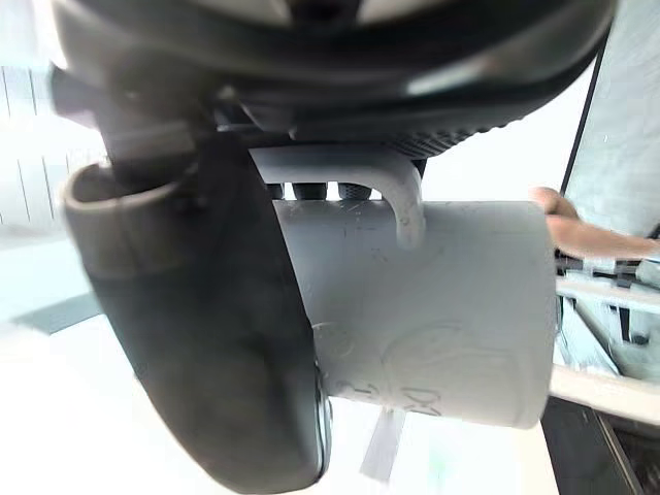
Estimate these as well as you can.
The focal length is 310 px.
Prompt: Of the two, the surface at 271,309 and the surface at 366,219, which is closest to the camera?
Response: The surface at 271,309 is nearer the lens.

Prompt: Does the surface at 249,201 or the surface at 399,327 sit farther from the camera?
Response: The surface at 399,327 lies farther out.

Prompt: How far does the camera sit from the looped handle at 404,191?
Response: Looks like 7 cm.

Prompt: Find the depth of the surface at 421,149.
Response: 7 cm or so.

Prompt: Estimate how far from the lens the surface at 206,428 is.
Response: About 6 cm.

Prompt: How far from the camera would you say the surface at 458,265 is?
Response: 8 cm, roughly.

